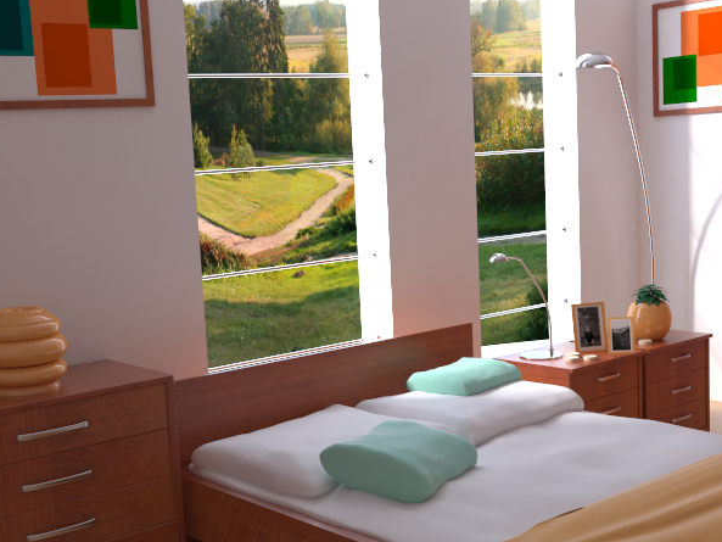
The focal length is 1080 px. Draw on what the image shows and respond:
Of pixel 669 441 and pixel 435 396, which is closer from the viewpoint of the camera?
pixel 669 441

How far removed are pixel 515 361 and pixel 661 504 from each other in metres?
1.45

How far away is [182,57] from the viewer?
364 centimetres

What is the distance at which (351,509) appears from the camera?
2845mm

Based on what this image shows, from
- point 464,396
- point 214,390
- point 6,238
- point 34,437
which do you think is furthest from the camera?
point 464,396

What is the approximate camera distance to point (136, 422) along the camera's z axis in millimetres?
3118

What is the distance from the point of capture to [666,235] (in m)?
5.31

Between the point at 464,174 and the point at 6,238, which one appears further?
the point at 464,174

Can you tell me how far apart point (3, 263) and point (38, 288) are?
141 millimetres

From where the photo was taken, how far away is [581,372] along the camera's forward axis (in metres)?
4.03

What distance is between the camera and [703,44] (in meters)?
5.06

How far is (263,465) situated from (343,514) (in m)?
0.37

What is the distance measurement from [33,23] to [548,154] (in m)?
2.70

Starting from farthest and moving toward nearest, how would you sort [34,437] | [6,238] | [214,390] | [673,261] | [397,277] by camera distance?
[673,261] > [397,277] > [214,390] > [6,238] > [34,437]

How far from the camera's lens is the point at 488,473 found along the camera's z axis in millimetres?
3098

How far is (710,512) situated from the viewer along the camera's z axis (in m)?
2.69

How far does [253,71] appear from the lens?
6.27 metres

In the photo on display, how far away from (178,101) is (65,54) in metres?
0.44

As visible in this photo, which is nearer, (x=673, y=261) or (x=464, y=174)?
(x=464, y=174)

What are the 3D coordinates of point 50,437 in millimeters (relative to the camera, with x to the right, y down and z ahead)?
(-864, 465, 2934)

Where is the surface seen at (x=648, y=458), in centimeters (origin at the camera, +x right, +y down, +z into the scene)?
(83, 55, 320)

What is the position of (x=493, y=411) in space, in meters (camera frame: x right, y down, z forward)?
(0.43, 0.46, 3.58)

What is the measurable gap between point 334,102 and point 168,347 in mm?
3189
